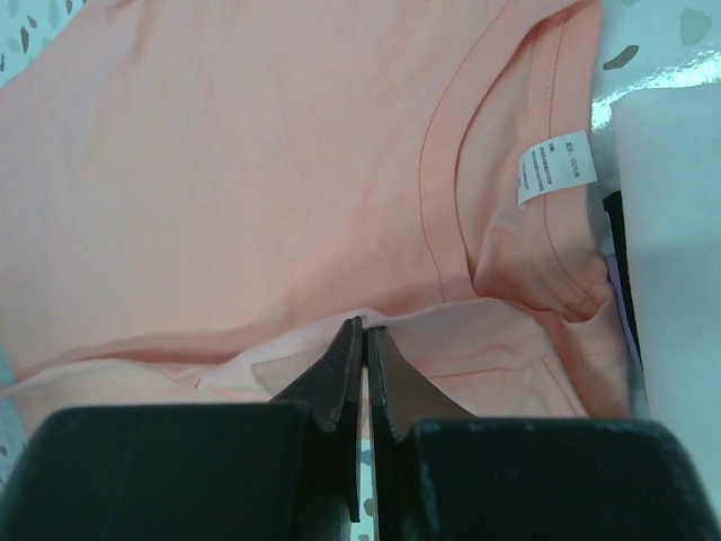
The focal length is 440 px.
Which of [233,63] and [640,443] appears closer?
[640,443]

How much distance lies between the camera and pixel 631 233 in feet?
0.515

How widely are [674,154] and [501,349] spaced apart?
11.8 cm

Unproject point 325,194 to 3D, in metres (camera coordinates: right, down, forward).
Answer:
(-0.028, -0.051, 0.274)

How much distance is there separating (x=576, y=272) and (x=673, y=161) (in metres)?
0.074

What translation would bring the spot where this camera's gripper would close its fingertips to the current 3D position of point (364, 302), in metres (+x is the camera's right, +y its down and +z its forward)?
(-0.002, -0.002, 0.130)

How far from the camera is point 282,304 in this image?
0.311m

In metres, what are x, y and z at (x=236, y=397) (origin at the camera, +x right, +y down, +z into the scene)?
(-0.096, 0.086, 0.319)

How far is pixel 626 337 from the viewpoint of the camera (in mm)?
204

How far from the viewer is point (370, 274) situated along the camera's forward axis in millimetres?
273

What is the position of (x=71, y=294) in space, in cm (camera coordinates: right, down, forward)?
(-29.5, 1.7, 43.4)

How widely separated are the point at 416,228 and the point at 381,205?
25 millimetres

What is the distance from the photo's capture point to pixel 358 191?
0.263 m

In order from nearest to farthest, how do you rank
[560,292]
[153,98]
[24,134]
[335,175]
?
1. [560,292]
2. [335,175]
3. [153,98]
4. [24,134]

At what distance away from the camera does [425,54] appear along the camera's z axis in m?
0.227

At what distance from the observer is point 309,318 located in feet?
0.995

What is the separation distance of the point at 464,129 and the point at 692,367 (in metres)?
0.146

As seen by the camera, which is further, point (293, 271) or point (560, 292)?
point (293, 271)

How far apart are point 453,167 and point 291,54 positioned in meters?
0.121

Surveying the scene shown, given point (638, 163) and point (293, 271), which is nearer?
point (638, 163)

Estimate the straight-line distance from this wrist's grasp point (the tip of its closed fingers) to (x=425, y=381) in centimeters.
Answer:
5.9

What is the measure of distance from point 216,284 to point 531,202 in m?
0.235

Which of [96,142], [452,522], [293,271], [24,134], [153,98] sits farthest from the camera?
[24,134]

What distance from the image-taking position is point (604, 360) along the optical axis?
21.4 cm

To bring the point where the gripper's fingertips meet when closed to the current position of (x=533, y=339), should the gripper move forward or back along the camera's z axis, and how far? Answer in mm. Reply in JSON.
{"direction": "forward", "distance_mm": 68}

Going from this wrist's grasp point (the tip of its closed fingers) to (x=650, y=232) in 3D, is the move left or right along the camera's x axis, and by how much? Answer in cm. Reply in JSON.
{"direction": "right", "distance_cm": 9.8}

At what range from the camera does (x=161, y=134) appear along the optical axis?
0.327m
